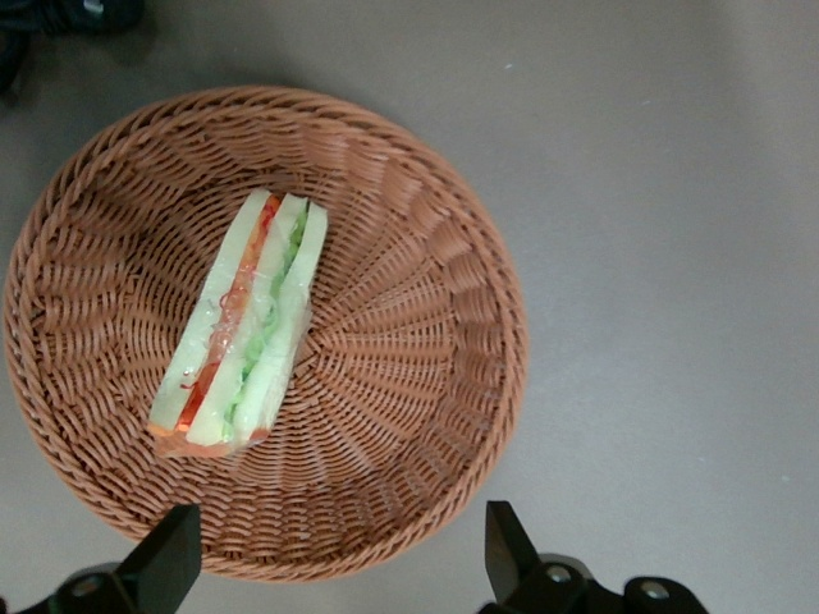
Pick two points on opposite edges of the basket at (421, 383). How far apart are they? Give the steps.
True size ≈ 29.3 cm
Edge pixels: (24, 227), (509, 437)
Apparent size = sqrt((509 - 24)^2 + (437 - 227)^2) = 529 px
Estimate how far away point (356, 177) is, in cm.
29.7
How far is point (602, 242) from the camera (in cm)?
33.4
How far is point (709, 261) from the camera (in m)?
0.341
